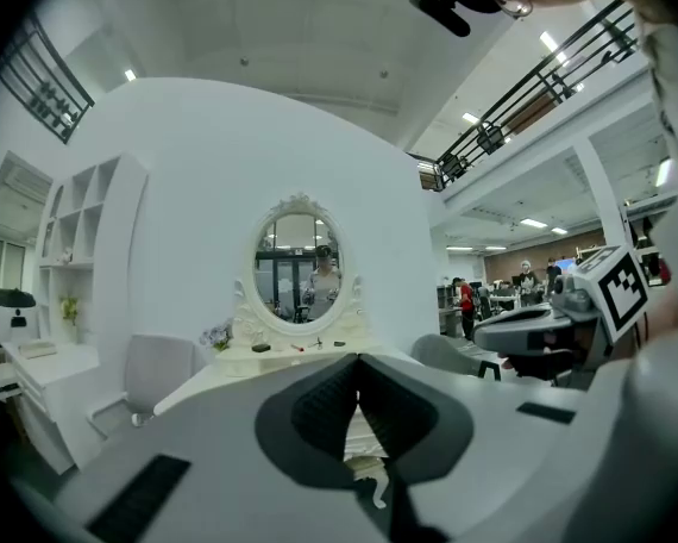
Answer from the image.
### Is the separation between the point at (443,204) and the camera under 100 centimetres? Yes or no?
no

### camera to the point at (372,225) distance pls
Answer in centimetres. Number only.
96.4

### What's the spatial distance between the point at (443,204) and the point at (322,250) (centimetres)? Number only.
328.9

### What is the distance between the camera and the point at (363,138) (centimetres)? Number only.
104.0

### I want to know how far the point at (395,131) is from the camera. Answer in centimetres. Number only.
393.4

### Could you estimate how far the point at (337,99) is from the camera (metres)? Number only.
3.373

